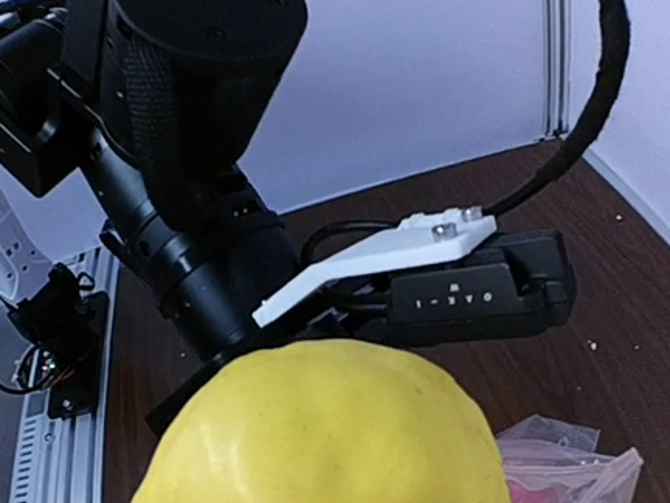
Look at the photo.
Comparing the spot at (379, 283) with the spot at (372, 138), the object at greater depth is the spot at (372, 138).
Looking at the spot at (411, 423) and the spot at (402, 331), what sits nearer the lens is the spot at (411, 423).
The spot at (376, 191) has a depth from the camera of 0.74 meters.
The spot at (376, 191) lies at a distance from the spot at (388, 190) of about 0.02 meters.
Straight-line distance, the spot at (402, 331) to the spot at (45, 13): 0.21 meters.
